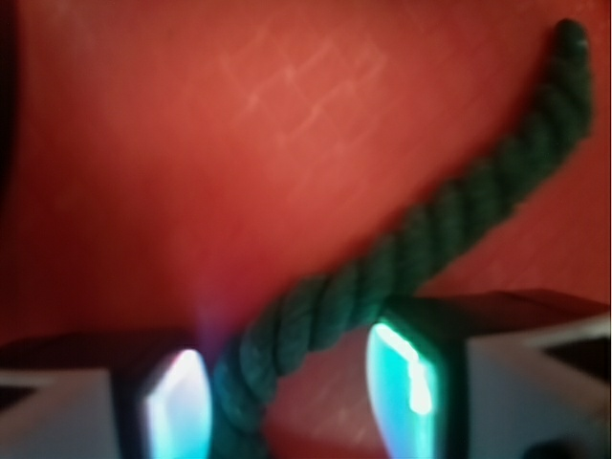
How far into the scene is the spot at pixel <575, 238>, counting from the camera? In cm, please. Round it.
Approx. 9 cm

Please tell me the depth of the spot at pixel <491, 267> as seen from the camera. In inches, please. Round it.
Approx. 3 in

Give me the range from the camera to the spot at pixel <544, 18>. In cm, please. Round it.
Approx. 8 cm

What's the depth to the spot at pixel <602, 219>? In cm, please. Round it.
Approx. 9 cm

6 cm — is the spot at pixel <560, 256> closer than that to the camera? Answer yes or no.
No

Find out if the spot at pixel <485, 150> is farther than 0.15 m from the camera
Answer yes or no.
No

